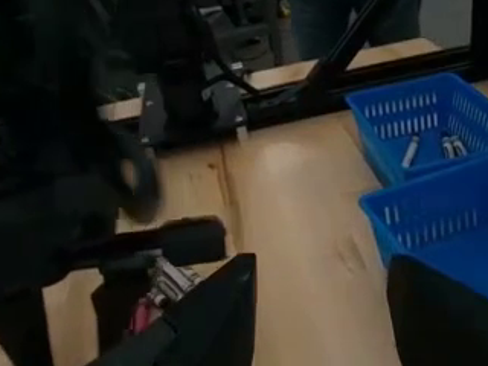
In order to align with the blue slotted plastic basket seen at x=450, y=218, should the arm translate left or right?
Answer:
Right
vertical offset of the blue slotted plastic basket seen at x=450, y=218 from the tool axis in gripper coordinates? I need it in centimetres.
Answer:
8.8cm down
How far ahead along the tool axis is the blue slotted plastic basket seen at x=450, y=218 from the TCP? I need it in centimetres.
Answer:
24.3cm
